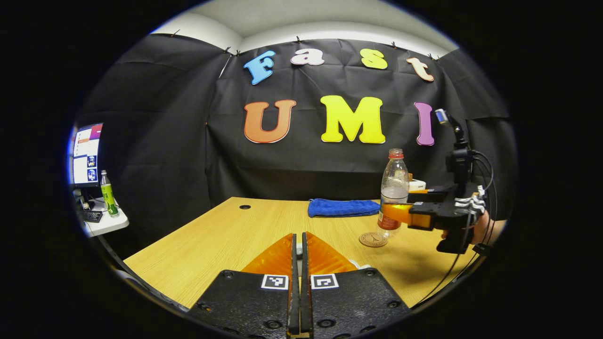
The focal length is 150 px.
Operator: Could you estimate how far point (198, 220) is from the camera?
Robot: About 42.8 centimeters.
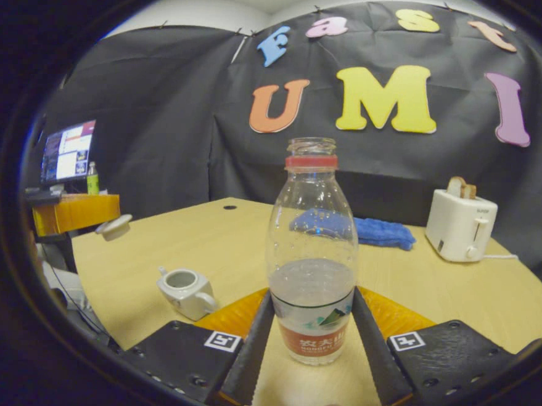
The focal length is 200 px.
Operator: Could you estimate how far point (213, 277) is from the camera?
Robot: About 33.0 centimeters.
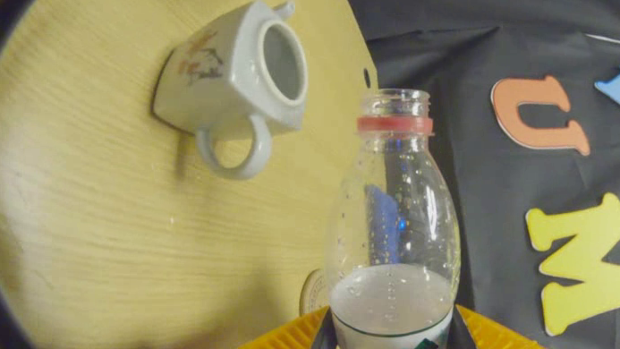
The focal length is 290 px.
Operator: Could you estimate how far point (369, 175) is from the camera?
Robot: About 10.3 centimeters.
